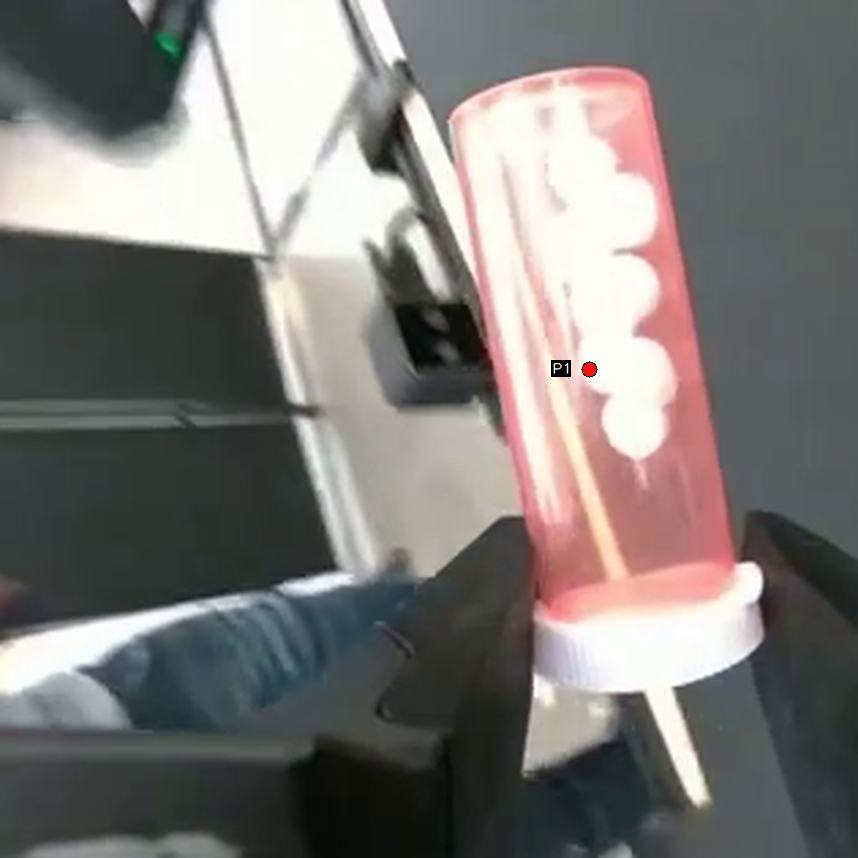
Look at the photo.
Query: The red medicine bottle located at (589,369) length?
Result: 67 mm
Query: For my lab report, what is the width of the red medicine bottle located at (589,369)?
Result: 23 mm
